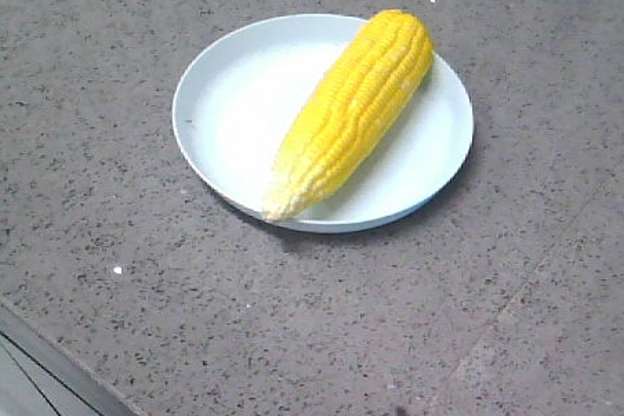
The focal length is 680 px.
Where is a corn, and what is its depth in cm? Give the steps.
Location: (370, 83)
Opposite edges: (311, 95), (376, 144)
Apparent span = √((376 - 311)² + (144 - 95)²) = 81 px
Real span ≈ 4.7 cm
Distance = focal length · real span / apparent span = 680 · 4.7 / 81 = 39.5 cm
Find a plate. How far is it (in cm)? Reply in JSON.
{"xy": [242, 93], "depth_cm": 45.0}
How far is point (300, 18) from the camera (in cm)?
48.2
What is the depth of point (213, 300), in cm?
36.4
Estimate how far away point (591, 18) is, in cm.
53.5
